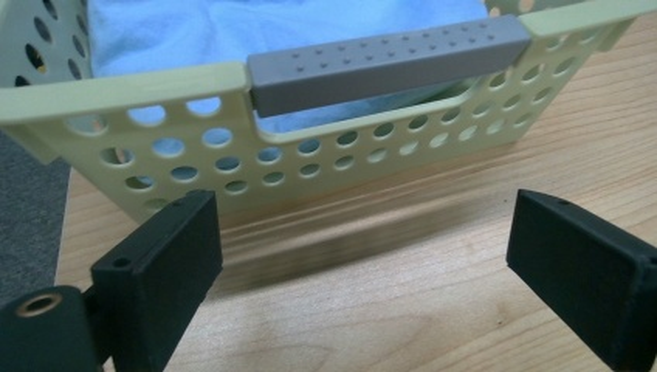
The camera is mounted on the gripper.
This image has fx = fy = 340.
Do you see a blue cloth anywhere? yes
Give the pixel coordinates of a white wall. no white wall in this image
Give a pixel on any basket wall, and its distance along the optical axis in centimetres. (326,158), 14 cm
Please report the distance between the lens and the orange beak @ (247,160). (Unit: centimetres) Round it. no orange beak visible
